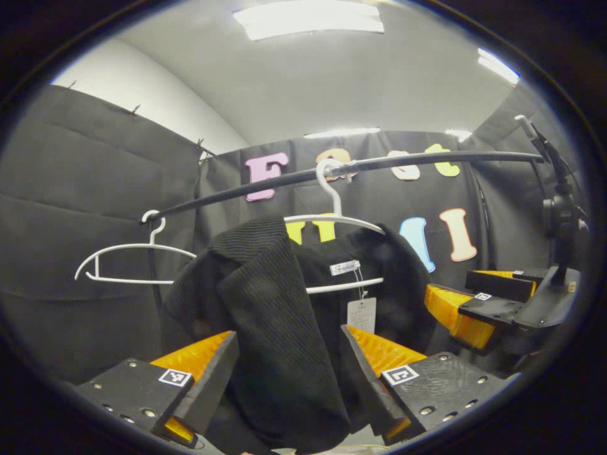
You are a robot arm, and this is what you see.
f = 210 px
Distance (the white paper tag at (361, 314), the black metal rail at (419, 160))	0.29 m
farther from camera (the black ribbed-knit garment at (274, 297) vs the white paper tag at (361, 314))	the white paper tag
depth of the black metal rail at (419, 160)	0.26 m
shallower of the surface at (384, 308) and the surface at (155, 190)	the surface at (384, 308)
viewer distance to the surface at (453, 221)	0.89 m
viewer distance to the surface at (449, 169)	1.00 m
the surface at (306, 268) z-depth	0.28 m
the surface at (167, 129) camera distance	1.00 m
